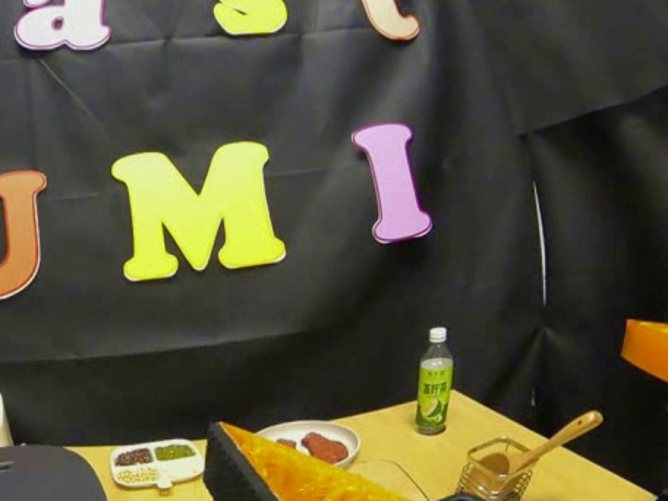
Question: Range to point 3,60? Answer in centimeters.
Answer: roughly 77 cm

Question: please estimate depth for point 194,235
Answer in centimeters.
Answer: roughly 96 cm

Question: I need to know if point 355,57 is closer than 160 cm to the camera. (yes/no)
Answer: yes

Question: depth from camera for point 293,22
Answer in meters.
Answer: roughly 1.06 m

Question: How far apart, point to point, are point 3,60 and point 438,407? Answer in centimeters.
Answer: roughly 123 cm

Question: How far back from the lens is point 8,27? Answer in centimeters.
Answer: roughly 77 cm

